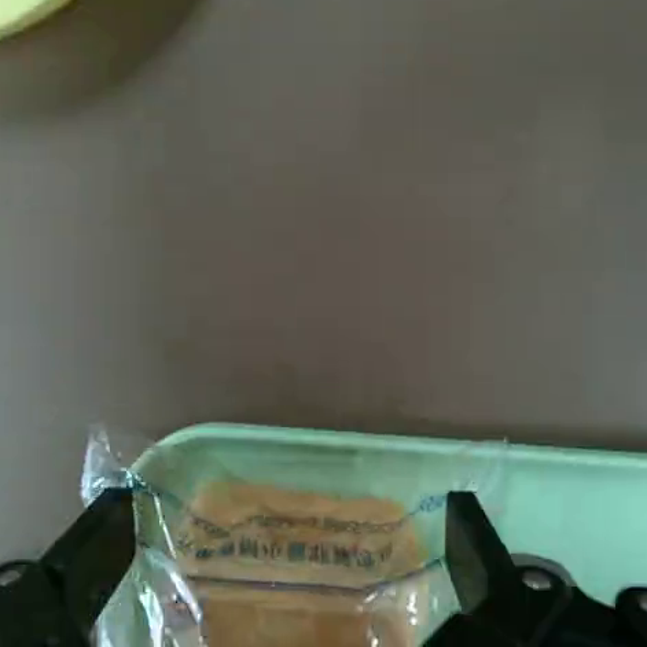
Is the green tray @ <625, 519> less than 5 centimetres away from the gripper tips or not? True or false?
False
